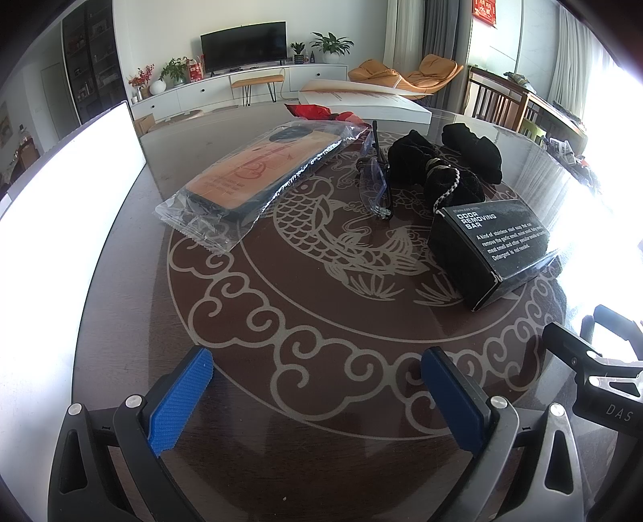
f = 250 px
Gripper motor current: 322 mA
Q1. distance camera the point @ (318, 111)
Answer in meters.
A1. Around 0.252 metres.

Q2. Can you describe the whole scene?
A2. A dark, shiny table decorated with a pale fish and scroll pattern holds a clear plastic package, glasses, black fabric items and a black box with white print. Two gripper fingers with blue pads extend in from the bottom edge. Behind the table is a bright living room with a television on a white cabinet, potted plants and a tan chair.

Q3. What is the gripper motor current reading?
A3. The gripper motor current is 322 mA.

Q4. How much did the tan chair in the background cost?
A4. I can't tell its price from the photo.

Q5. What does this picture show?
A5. A gripper with blue pads reaches over a dark, glossy patterned table holding a plastic-wrapped package, a black box and some black fabric items, with a living room behind.

